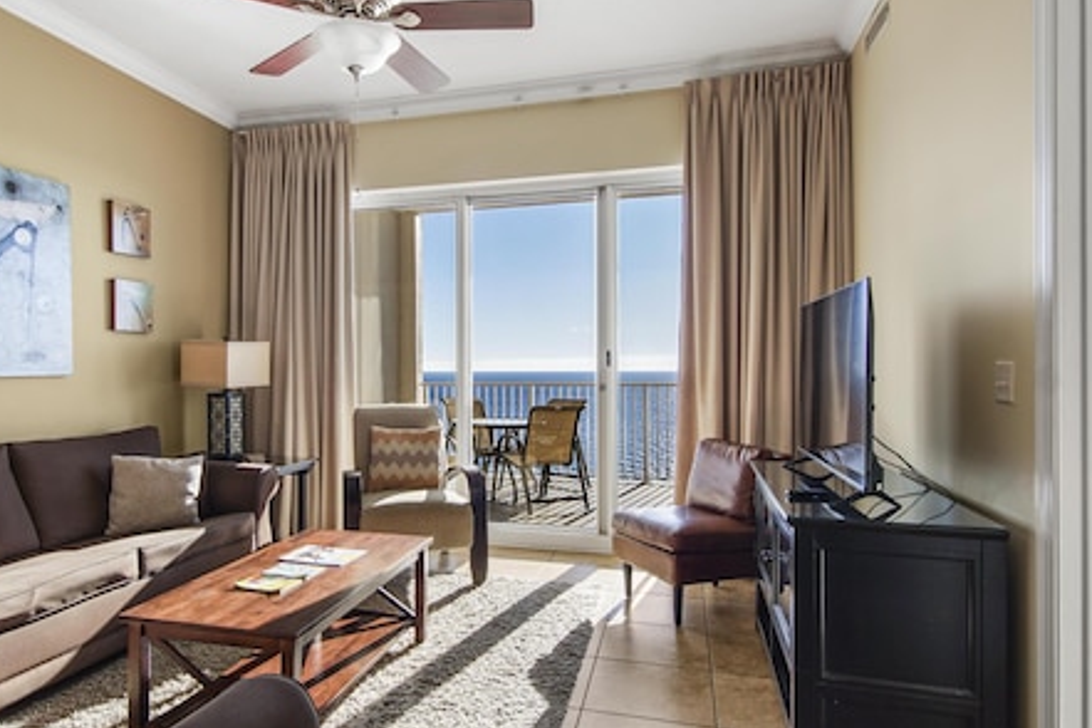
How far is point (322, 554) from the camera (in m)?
2.717
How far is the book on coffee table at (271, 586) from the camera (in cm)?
238.7
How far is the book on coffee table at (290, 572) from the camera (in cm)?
253.3
